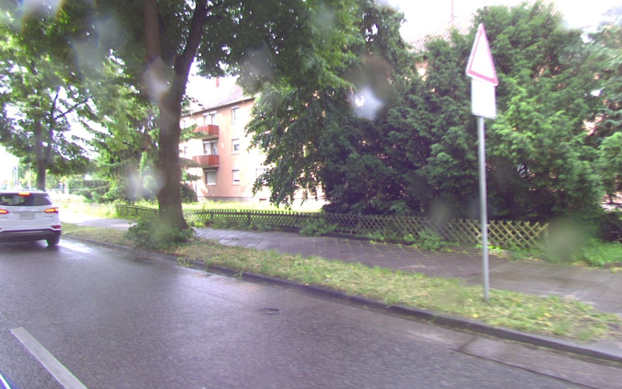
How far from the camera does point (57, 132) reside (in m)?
21.4

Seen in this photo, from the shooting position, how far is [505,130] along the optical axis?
8.16 meters

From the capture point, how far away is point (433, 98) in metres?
11.9

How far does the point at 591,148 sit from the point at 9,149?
23.2 metres

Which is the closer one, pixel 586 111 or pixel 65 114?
pixel 586 111

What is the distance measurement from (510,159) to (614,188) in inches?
84.4

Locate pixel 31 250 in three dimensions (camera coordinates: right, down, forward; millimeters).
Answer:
(-7782, 1514, 12072)

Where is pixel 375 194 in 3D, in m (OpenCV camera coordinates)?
(2.12, -0.01, 13.34)

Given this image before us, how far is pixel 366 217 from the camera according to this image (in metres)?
11.3

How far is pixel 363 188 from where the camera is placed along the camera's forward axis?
12.8 metres

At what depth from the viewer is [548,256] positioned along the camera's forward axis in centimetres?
781

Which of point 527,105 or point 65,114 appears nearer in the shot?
point 527,105

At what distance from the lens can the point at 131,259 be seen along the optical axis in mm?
11099

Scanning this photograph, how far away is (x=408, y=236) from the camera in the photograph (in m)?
10.2

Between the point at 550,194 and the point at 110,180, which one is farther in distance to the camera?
the point at 110,180

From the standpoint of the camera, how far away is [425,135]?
467 inches

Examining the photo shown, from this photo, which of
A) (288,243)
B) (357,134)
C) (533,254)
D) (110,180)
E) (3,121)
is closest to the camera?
(533,254)

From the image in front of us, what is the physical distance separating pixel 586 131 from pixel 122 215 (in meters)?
22.0

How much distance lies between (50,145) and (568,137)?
70.6ft

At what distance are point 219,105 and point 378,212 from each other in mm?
30399

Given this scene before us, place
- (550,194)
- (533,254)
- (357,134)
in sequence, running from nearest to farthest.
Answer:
(533,254) < (550,194) < (357,134)

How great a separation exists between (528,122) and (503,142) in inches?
25.3

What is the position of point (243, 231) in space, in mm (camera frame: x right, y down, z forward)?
(-2352, 1281, 14791)
